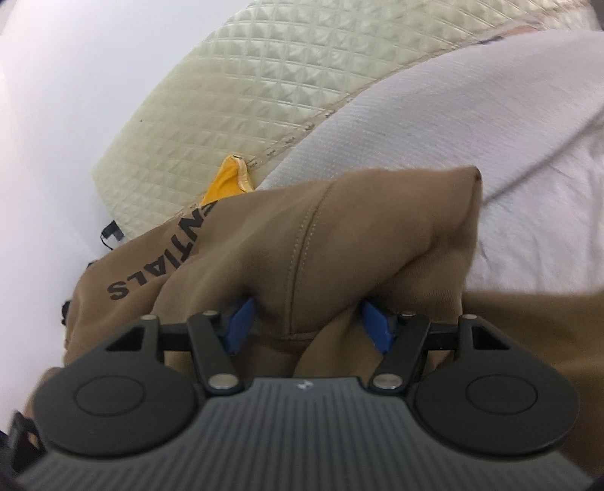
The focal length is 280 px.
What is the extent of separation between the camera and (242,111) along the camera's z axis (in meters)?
0.62

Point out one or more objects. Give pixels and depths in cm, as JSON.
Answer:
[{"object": "cream quilted headboard", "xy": [264, 91], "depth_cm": 59.4}, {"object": "yellow cloth", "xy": [227, 181], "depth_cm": 64.1}, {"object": "hoodie", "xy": [340, 242], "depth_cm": 12.4}, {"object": "light grey bedsheet", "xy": [491, 132], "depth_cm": 25.8}]

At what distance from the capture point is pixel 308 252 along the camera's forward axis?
5.01 inches

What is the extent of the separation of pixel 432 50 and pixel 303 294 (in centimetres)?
61.8

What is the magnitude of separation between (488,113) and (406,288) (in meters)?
0.27

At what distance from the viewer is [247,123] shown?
63.5 cm

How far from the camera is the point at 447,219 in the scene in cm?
11.8

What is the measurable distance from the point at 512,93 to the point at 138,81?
100.2cm

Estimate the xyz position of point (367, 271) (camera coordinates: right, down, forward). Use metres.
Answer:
(0.026, 0.016, 0.119)

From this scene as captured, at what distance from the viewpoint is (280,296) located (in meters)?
0.13

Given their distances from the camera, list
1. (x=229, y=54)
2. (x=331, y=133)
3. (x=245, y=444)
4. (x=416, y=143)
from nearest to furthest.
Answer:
(x=245, y=444), (x=416, y=143), (x=331, y=133), (x=229, y=54)

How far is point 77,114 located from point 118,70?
31.1cm

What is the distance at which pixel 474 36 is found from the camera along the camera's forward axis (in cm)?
43.2

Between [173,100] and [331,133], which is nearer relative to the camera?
[331,133]

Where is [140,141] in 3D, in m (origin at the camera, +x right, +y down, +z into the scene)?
(-0.500, -0.278, 0.712)

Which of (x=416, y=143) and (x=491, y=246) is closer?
(x=491, y=246)

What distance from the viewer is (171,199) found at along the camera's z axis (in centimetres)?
77.1

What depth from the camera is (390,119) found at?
0.31m
